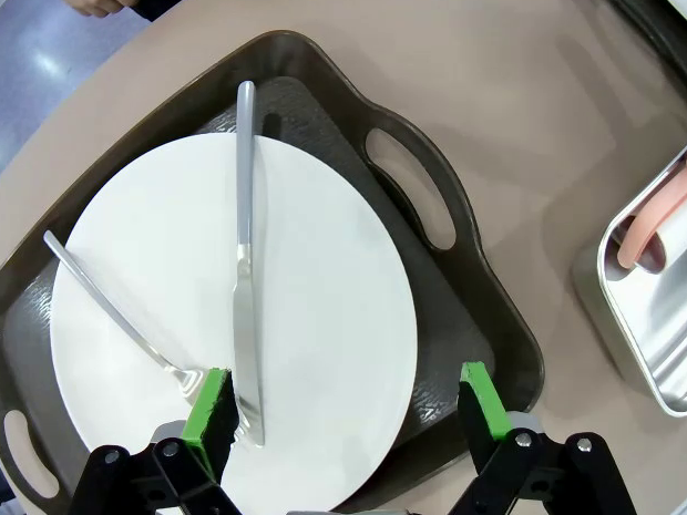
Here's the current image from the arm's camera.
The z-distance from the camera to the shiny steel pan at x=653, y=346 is 8 in.
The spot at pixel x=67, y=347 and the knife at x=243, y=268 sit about 6 in from each other.
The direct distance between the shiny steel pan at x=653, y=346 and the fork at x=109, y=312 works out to 14 in.
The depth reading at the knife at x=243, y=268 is 9 in.
